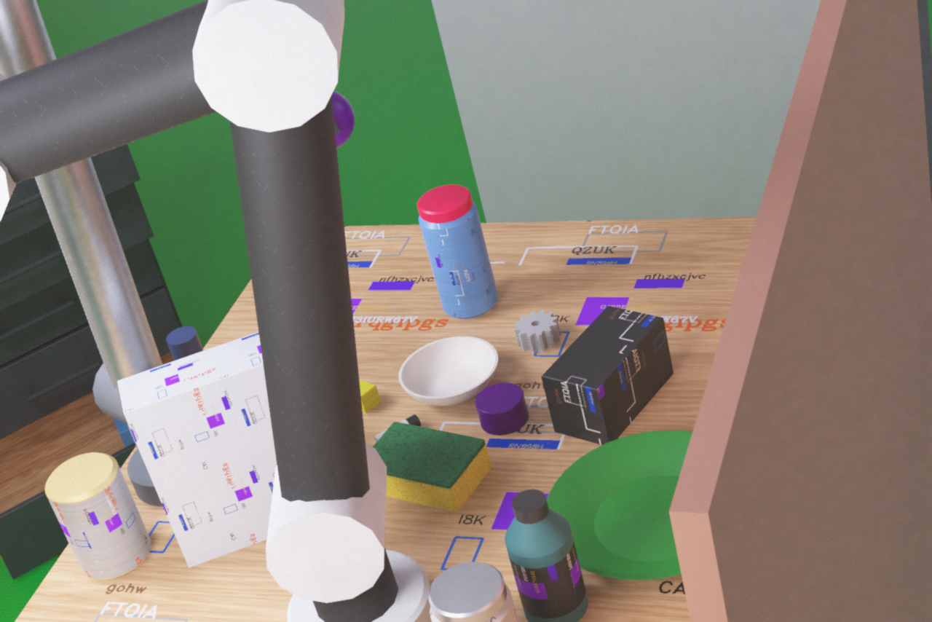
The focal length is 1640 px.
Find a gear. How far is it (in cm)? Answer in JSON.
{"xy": [537, 331], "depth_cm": 178.8}
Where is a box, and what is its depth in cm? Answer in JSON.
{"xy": [608, 375], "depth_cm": 161.1}
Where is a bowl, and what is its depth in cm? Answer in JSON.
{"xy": [448, 370], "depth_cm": 179.8}
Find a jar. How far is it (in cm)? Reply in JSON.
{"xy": [457, 251], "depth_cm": 182.4}
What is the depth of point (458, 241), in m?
1.818
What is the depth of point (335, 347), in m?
1.297
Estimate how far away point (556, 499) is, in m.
1.557
